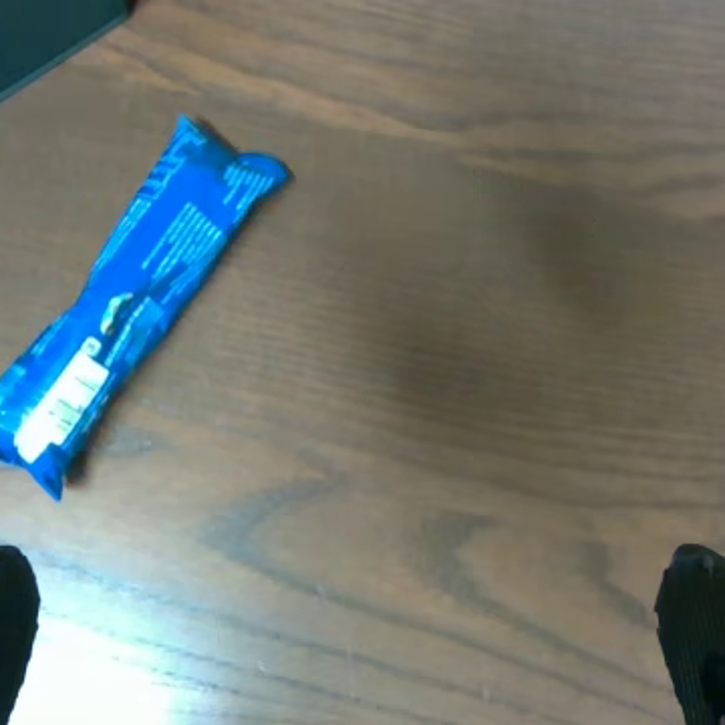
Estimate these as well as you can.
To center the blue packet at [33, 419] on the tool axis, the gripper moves 126 millimetres to the left and 62 millimetres down.
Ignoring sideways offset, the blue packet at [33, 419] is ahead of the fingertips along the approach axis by 159 millimetres.
